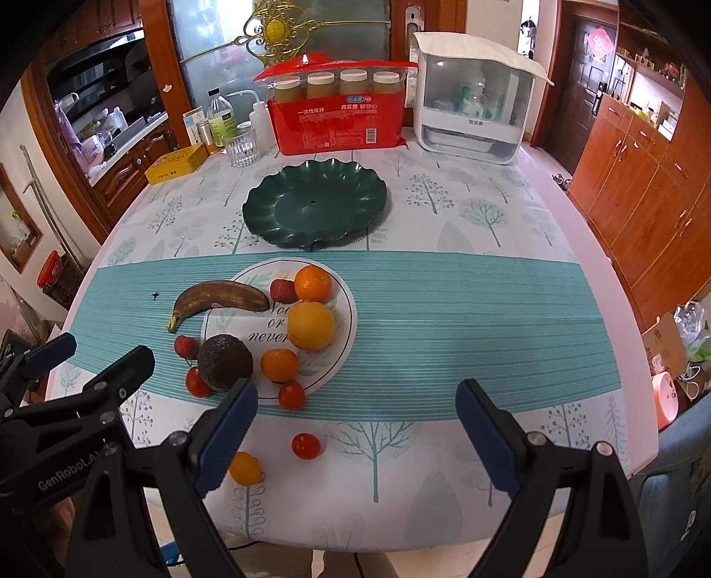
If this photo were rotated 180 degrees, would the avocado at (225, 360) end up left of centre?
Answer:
no
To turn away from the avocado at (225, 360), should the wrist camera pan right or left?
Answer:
right
